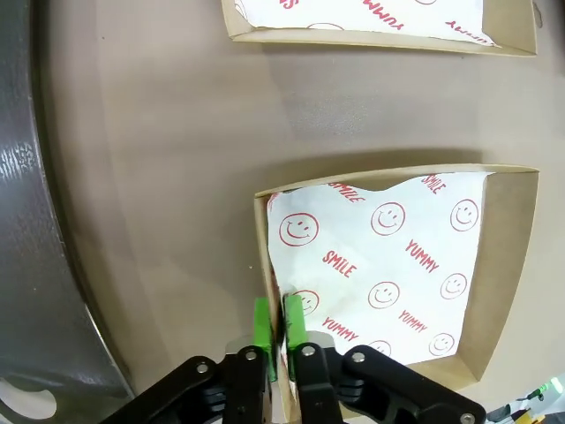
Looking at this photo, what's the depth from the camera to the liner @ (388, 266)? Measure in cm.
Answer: 16.0 cm.
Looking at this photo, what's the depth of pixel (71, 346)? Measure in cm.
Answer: 16.5 cm.
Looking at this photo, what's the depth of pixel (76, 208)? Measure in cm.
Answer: 13.9 cm.
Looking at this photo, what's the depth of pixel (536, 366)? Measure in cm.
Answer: 22.0 cm.
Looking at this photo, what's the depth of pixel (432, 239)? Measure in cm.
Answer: 15.7 cm.
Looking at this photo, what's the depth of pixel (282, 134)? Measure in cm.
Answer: 13.4 cm.
